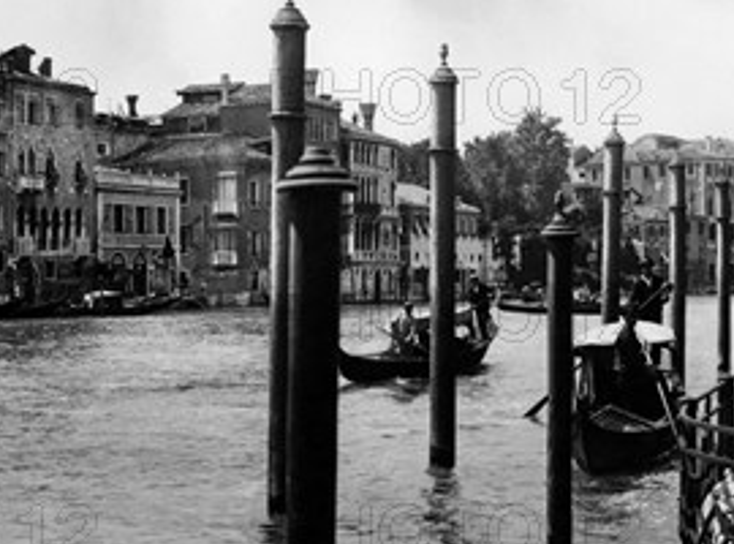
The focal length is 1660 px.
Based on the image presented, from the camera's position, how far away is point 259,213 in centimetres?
8025

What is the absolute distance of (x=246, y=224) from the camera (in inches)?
3138

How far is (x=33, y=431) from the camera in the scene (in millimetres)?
24960

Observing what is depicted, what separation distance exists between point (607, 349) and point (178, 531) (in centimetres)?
494

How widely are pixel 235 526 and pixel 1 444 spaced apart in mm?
8994

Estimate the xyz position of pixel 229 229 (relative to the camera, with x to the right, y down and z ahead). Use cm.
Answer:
(-644, -200, 7978)

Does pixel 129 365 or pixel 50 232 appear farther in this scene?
pixel 50 232

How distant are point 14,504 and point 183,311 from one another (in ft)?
187

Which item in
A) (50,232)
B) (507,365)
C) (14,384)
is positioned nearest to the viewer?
(14,384)

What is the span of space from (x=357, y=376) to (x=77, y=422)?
21.1ft

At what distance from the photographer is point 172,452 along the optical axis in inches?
854

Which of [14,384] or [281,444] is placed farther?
[14,384]

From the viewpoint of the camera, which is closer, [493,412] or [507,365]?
[493,412]

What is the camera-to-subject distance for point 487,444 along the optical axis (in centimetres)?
2164

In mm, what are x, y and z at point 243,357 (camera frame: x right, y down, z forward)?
(-3126, 2179, 43071)

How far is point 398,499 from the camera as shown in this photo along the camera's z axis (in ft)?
53.9

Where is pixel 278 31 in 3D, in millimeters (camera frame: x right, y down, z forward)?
(-716, -1964, 13684)

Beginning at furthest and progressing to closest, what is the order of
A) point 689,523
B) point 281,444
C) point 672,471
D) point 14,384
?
point 14,384 > point 672,471 > point 281,444 > point 689,523

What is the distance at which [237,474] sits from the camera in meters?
19.1

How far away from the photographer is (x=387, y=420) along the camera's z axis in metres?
25.5

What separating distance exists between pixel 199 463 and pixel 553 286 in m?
9.45

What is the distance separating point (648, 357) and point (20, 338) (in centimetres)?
3643

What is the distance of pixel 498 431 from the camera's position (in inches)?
927
